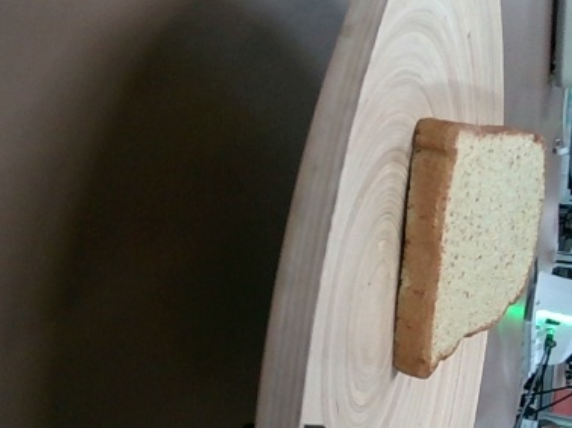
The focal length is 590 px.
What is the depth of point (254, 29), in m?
0.206
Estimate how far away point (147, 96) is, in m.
0.161
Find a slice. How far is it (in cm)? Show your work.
Location: (474, 239)
Edge pixels: (458, 348), (483, 125)
Span in the image = √((483 - 458)² + (348 - 125)²) = 224 px
True span ≈ 10.0 cm
Depth = focal length · true span / span in the image = 590 · 10.0 / 224 = 26.3 cm
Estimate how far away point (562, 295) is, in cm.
118.7
